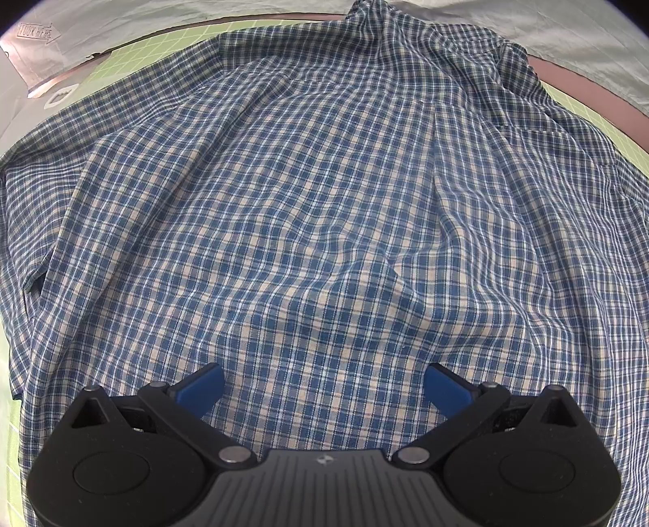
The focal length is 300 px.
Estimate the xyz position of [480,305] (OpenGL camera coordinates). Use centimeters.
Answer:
(7.7, -0.6, -13.4)

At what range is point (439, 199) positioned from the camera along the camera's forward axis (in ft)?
0.539

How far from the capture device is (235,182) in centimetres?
17.3

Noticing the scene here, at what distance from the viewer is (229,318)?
14.7cm

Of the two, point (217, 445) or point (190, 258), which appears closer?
point (217, 445)

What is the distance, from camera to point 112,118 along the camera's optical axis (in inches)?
7.50

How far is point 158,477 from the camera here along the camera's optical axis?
47 mm

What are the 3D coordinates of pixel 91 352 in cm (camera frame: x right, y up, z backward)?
(-13.9, -3.6, -14.0)

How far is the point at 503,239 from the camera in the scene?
15.4cm

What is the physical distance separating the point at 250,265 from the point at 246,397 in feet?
0.220

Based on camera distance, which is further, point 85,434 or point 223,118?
point 223,118

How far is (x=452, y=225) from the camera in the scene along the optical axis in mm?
154

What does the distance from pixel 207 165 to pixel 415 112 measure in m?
0.157

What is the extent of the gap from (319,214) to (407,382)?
0.100m

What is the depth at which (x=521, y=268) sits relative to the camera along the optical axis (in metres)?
0.149

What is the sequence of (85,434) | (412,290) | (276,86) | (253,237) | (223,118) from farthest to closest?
(276,86) → (223,118) → (253,237) → (412,290) → (85,434)

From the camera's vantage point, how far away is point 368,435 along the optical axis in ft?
0.428

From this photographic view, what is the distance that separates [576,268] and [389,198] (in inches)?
5.03

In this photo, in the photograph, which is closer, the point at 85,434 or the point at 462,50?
the point at 85,434

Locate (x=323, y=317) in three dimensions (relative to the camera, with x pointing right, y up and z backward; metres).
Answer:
(0.000, -0.011, -0.136)

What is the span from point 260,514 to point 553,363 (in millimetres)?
169

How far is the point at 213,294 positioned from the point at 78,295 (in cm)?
8.3

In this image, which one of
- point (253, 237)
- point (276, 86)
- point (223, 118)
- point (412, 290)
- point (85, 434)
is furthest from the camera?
point (276, 86)
